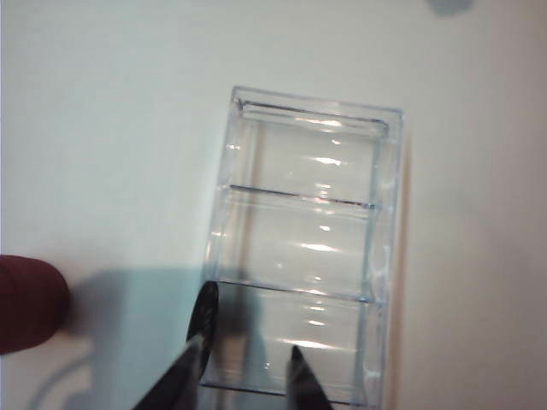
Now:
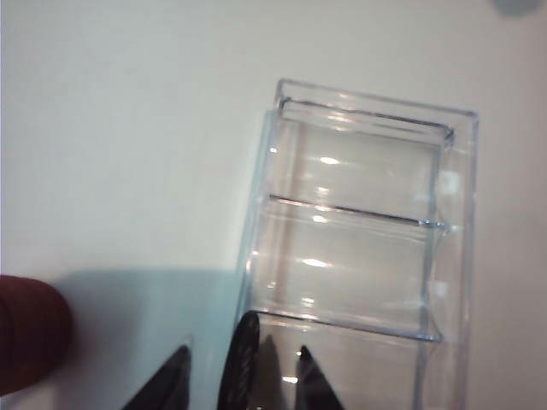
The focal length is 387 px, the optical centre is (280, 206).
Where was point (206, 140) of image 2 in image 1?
[178, 139]
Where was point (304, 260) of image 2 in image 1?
[264, 239]
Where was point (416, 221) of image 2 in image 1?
[358, 204]
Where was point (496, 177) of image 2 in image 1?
[428, 163]
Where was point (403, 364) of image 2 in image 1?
[347, 322]
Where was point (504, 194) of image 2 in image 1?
[435, 177]
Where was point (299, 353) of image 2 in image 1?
[260, 315]
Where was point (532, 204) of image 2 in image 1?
[459, 185]
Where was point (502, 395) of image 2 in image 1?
[432, 346]
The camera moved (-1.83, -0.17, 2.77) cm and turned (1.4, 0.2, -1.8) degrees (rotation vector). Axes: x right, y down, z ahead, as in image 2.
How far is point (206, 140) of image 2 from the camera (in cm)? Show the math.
Same point in image 1: (178, 139)
Lens distortion: small
Without the rotation = (178, 139) rotated by (-1.4, -0.2, 1.8) degrees = (179, 145)
Shift in x = 179 - 206 = -27 px
Pixels from centre = 179 - 280 = -101 px
Depth = (focal length * move right - pixels from centre * move ahead) / shift = (387 * (-1.83) - (-101) * 2.77) / (-27) = (-708.21 - (-279.77)) / (-27) = -428.44 / (-27) = 15.9 cm
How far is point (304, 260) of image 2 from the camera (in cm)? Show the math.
Same point in image 1: (264, 239)
Lens distortion: small
Without the rotation = (264, 239) rotated by (-1.4, -0.2, 1.8) degrees = (261, 248)
Shift in x = 261 - 304 = -43 px
Pixels from centre = 261 - 280 = -19 px
Depth = (focal length * move right - pixels from centre * move ahead) / shift = (387 * (-1.83) - (-19) * 2.77) / (-43) = (-708.21 - (-52.63)) / (-43) = -655.58 / (-43) = 15.2 cm
